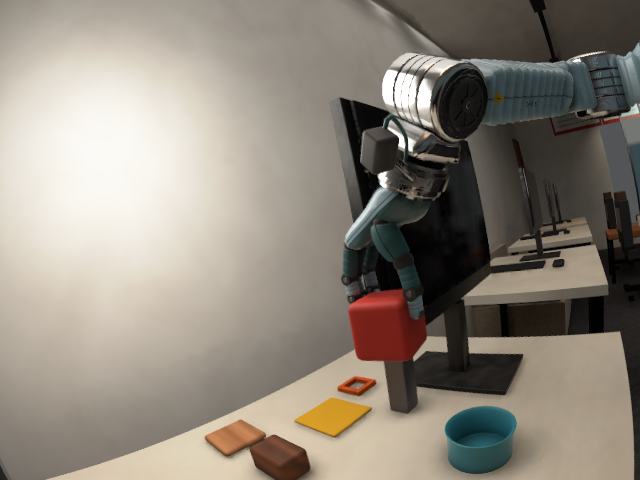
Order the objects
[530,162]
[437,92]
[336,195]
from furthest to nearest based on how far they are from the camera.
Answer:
[530,162] → [336,195] → [437,92]

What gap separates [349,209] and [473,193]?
0.730 m

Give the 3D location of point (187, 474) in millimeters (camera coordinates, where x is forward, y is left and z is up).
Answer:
(452, 238, -421)

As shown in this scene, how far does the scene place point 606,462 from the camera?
0.250 meters

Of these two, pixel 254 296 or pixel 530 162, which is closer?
pixel 254 296

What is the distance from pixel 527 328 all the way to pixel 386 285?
89.80 inches

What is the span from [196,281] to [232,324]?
0.609 ft

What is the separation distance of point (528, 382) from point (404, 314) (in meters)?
0.507

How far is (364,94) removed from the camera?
1742mm

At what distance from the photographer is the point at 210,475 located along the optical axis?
45.1 centimetres

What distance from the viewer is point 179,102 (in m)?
0.965

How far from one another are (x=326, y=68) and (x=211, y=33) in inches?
25.91

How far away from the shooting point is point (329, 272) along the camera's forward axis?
4.443 feet

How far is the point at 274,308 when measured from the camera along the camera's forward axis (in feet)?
3.735

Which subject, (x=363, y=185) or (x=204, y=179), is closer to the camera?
(x=363, y=185)

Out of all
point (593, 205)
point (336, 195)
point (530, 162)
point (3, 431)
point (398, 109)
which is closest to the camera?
point (398, 109)

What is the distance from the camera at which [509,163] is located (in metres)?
4.453

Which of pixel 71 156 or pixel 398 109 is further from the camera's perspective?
pixel 71 156

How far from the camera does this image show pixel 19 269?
583mm

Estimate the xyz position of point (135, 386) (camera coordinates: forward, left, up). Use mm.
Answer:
(759, 518, -411)

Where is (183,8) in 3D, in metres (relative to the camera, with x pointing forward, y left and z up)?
(0.985, 0.534, 0.906)

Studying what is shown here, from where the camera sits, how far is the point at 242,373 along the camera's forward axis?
1008mm

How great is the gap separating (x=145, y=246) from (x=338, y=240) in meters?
0.812
